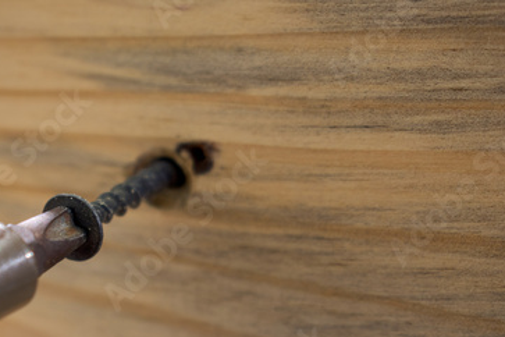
<question>From this vantage point, how far off is the spot at pixel (60, 290) in centimetres? Reply in plain English.</question>
<answer>Its depth is about 16.2 cm.</answer>
<question>From the camera, how far is the black screw @ (130, 194) in centimetres? Reply in plain English.</question>
<answer>Approximately 12.7 cm.</answer>
<question>What is the depth value of the spot at pixel (77, 155) in centimetres? Reply in plain English.</question>
<answer>Roughly 15.0 cm from the viewpoint.</answer>
<question>Taking depth into account, what's the distance between the black screw @ (130, 194) and the spot at pixel (260, 275) in centimetres? Reply in plain English.</question>
<answer>Looks like 2.6 cm.</answer>
<question>Find the depth of the spot at pixel (260, 275). Answer in centimetres. Reply in plain English.</question>
<answer>Around 14.1 cm.</answer>
<question>Is the separation between the spot at pixel (498, 139) and the camera under 8 cm?</question>
<answer>No</answer>
